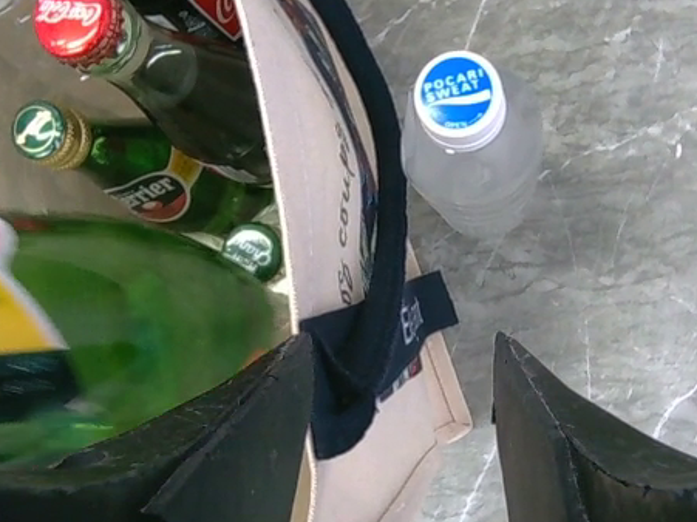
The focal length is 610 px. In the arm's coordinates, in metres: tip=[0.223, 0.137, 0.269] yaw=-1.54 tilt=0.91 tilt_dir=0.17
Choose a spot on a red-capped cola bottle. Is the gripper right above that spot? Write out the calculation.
Red-capped cola bottle: pixel (78, 22)
Going straight down, the gripper lands at: (483, 313)
Gap right in the picture ≈ -0.102 m
Gap up in the picture ≈ 0.096 m
Picture right, in the arm's axes = (cos(yaw), sin(yaw)) = (cos(-1.54), sin(-1.54)) = (0.031, -1.000)
Picture up, in the arm's axes = (-sin(yaw), cos(yaw)) = (1.000, 0.031)
Move = gap right × picture right + gap up × picture up = -0.102 × (0.031, -1.000) + 0.096 × (1.000, 0.031) = (0.093, 0.105) m
Target = tip + move = (0.223, 0.137) + (0.093, 0.105) = (0.316, 0.242) m
Distance to move = √(0.093² + 0.105²) = 0.140 m
Lined up (within 0.02 m)? 0.140 ≥ 0.02, so no
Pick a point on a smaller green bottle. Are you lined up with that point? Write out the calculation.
Smaller green bottle: pixel (149, 172)
Going straight down, the gripper lands at: (483, 313)
Gap right in the picture ≈ -0.154 m
Gap up in the picture ≈ 0.073 m
Picture right, in the arm's axes = (cos(yaw), sin(yaw)) = (cos(-1.54), sin(-1.54)) = (0.031, -1.000)
Picture up, in the arm's axes = (-sin(yaw), cos(yaw)) = (1.000, 0.031)
Move = gap right × picture right + gap up × picture up = -0.154 × (0.031, -1.000) + 0.073 × (1.000, 0.031) = (0.068, 0.156) m
Target = tip + move = (0.223, 0.137) + (0.068, 0.156) = (0.291, 0.293) m
Distance to move = √(0.068² + 0.156²) = 0.170 m
Lined up (within 0.02 m)? 0.170 ≥ 0.02, so no
